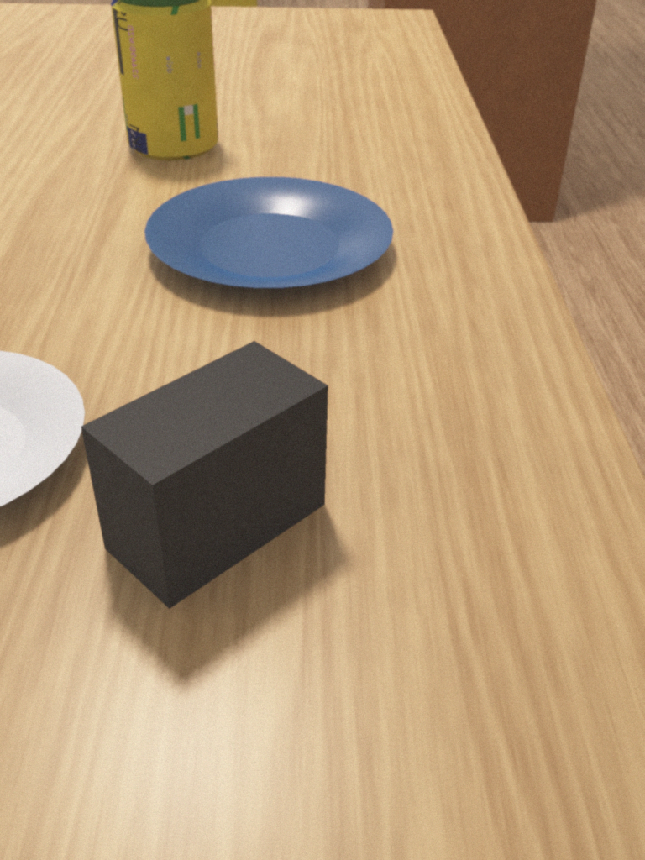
Q1. Tell me how far into the scene the plate at (269, 232) sits, measured from the camera. (Unit: centimetres) Tell me briefly.
A1. It's roughly 68.8 cm from the lens.

Q2. Compare the block at (208, 469) with pixel (222, 256): which one is closer to the camera? Tell me briefly.
A2. Should be the block at (208, 469).

Q3. Is pixel (175, 150) less than 100 cm from the camera?
A3. Yes.

